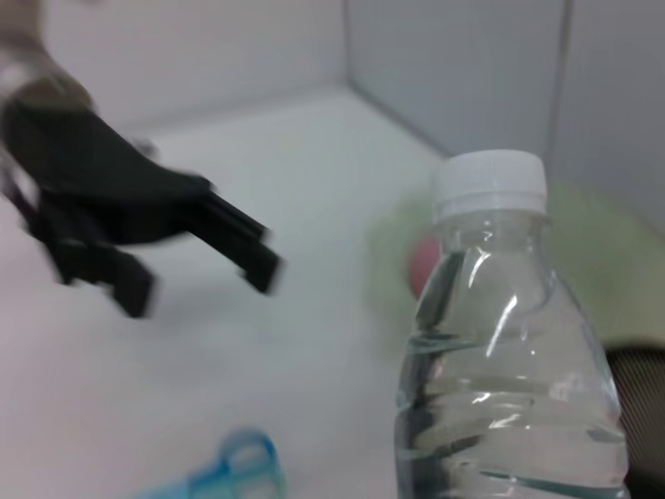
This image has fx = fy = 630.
Pixel [111, 432] lies at roughly 40.7 cm from the camera.
From where the picture was taken, pixel [319, 273] is about 52.4 cm away.
The picture puts pixel [369, 127] at a depth of 73.0 cm.
Between pixel [525, 49] and pixel [621, 24], the lens is nearest to pixel [621, 24].
A straight line from pixel [151, 19] to pixel [525, 49] would be 43.7 cm long.
The depth at pixel [151, 19] is 73.9 cm.
